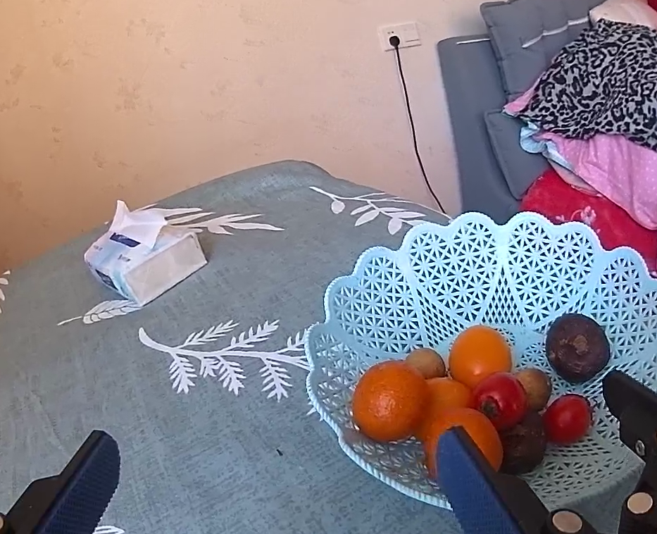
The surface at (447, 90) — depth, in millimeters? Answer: approximately 1498 mm
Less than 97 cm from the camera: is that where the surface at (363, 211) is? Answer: yes
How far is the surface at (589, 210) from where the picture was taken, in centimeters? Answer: approximately 119.0 cm
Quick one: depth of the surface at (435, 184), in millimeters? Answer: approximately 1633 mm
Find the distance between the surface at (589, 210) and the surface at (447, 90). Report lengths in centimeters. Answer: approximately 67.3 cm
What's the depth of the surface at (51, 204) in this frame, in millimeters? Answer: approximately 1002 mm
